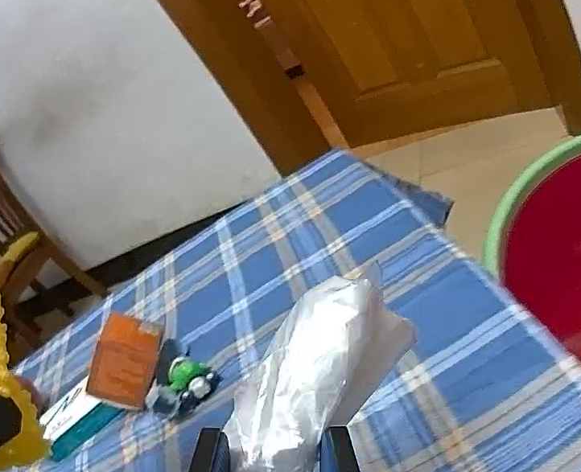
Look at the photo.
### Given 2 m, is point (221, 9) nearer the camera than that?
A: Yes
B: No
A

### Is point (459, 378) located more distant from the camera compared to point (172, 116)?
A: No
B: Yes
A

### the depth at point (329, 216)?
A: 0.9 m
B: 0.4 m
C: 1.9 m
B

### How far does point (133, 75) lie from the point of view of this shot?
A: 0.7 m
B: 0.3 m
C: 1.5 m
C

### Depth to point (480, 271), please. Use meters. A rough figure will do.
0.3 m.

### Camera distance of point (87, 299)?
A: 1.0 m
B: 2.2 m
B

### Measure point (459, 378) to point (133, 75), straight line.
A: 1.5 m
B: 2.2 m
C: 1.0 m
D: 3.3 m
A

